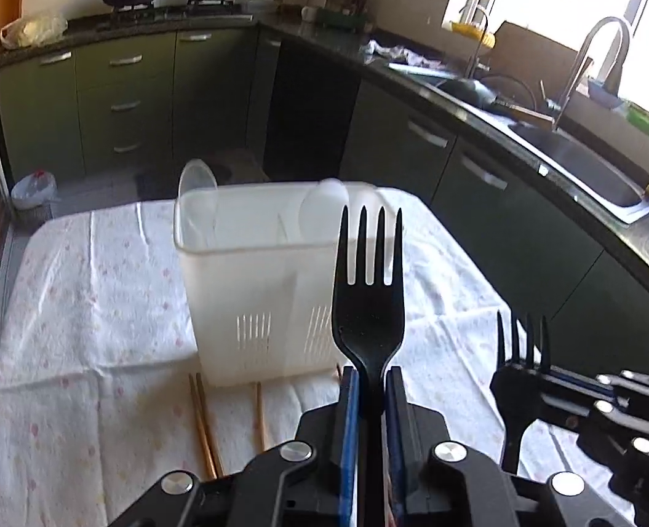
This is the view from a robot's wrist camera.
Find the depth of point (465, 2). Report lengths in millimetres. about 1271 mm
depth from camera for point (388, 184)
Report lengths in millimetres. about 1033 mm
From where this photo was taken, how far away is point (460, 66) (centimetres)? about 126.2 cm
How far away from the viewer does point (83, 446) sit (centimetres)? about 23.7 cm
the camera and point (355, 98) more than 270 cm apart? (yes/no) no
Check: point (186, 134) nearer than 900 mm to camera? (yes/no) no
